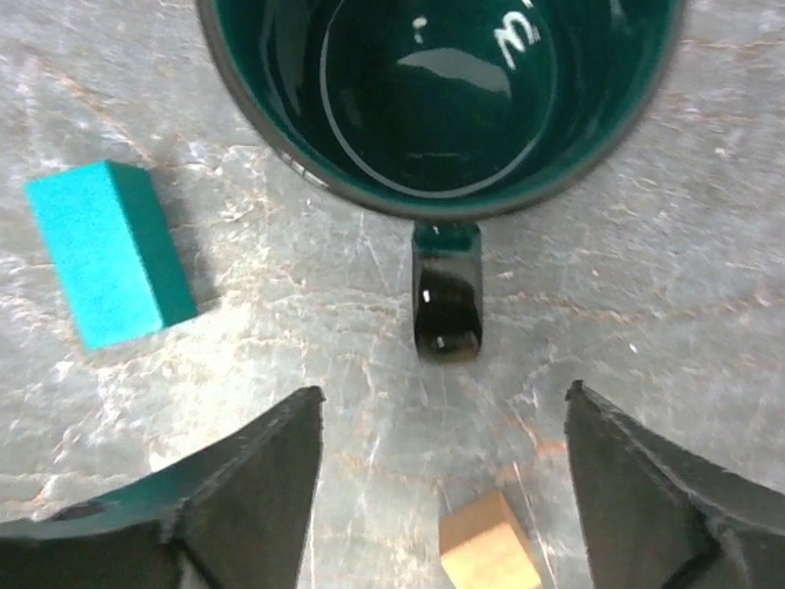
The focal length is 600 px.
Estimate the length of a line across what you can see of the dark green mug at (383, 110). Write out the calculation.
Real size ≈ 7.3 cm
Opposite edges: (243, 110), (642, 110)
Size in the image = 642 - 243 = 399 px
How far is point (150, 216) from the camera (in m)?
0.182
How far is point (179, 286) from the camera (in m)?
0.189
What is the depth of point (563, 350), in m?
0.204
